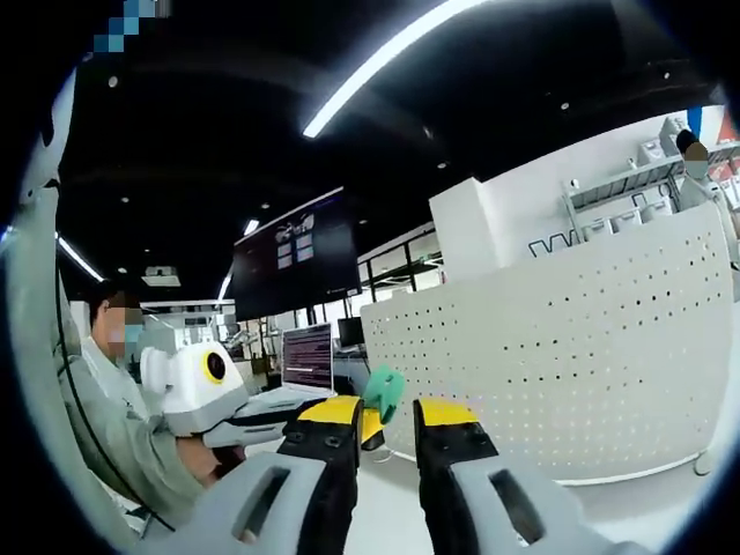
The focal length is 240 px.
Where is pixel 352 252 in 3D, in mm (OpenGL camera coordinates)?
(-88, 92, -701)

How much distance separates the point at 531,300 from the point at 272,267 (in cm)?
81.1

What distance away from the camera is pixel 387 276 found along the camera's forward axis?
4742 millimetres

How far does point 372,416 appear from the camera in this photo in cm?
13.0

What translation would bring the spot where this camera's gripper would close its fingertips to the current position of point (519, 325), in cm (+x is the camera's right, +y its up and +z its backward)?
(17.9, -0.1, -17.1)

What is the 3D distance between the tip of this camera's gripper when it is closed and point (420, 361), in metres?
0.321

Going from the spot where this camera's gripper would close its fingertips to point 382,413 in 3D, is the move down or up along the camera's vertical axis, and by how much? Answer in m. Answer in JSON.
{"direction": "down", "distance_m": 0.022}

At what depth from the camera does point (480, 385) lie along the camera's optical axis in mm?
341

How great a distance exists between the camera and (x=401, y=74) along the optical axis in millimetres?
1472

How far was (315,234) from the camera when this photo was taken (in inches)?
29.82

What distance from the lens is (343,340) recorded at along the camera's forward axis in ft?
9.322

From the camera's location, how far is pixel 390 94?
5.495ft

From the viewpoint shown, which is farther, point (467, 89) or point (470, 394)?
point (467, 89)

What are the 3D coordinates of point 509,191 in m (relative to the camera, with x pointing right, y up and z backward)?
(1.509, 1.111, -2.492)

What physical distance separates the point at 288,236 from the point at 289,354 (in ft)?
1.530

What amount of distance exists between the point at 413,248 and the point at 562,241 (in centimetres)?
258.4

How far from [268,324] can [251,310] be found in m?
3.661

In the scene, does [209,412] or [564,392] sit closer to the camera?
[209,412]

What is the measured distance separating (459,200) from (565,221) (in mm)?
1329

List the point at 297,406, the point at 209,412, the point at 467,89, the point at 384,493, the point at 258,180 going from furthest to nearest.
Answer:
1. the point at 258,180
2. the point at 467,89
3. the point at 384,493
4. the point at 297,406
5. the point at 209,412

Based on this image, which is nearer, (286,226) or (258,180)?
(286,226)

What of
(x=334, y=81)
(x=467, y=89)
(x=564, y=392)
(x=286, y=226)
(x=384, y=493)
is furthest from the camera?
(x=467, y=89)

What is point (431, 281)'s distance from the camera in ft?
13.275

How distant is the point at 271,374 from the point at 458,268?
3.501 m

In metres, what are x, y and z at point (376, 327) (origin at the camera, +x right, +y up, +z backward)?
(-0.013, -0.092, -0.518)

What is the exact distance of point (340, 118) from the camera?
1.852m

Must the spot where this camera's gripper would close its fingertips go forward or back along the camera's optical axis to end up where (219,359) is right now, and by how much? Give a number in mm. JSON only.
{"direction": "forward", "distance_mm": 29}
